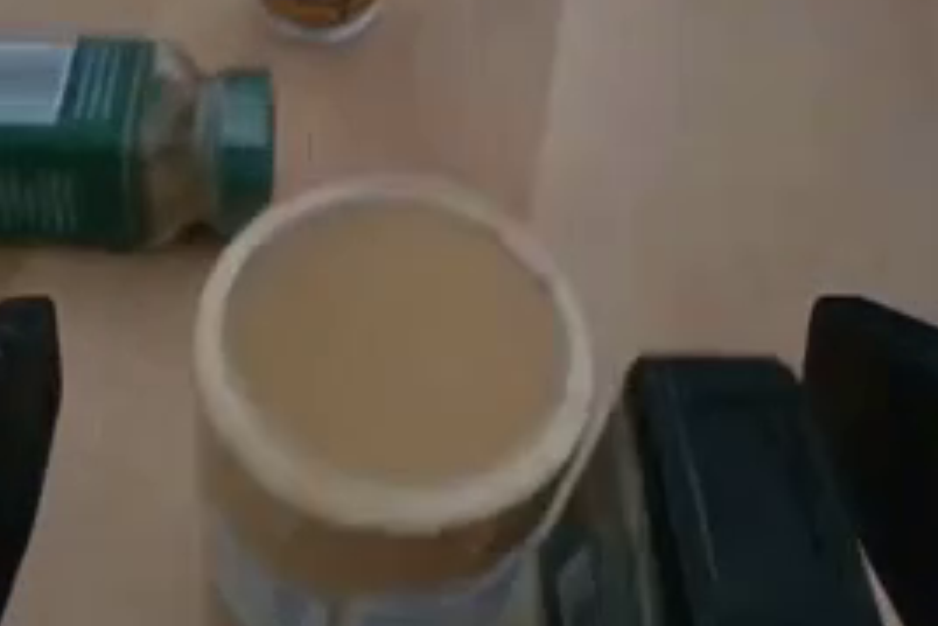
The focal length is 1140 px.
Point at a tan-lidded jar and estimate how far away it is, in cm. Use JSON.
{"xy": [393, 358], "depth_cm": 16.5}
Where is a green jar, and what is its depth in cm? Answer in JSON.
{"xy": [15, 134], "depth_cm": 27.4}
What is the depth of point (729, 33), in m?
0.381
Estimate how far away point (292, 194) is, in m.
0.321
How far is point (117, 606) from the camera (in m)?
0.242
